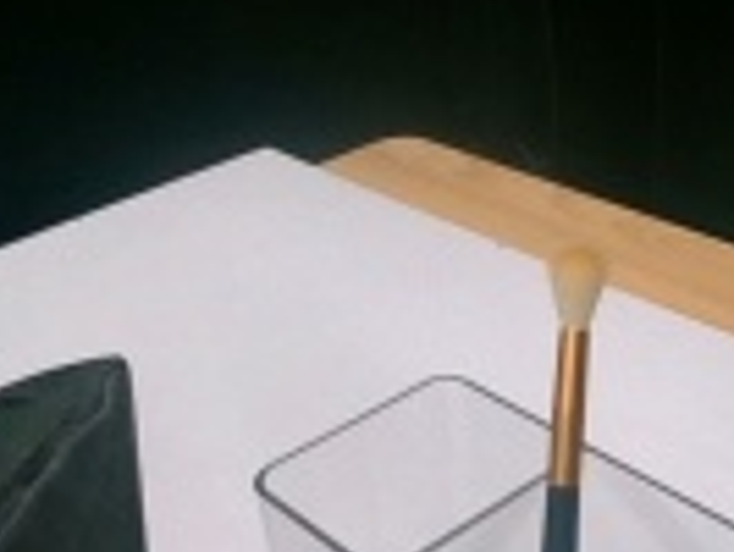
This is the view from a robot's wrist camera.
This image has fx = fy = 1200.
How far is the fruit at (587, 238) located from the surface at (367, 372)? The camera can't see the fruit from here.
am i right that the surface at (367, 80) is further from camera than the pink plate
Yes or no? I can't spot any pink plate.
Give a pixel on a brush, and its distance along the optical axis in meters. (565, 488), 0.262m
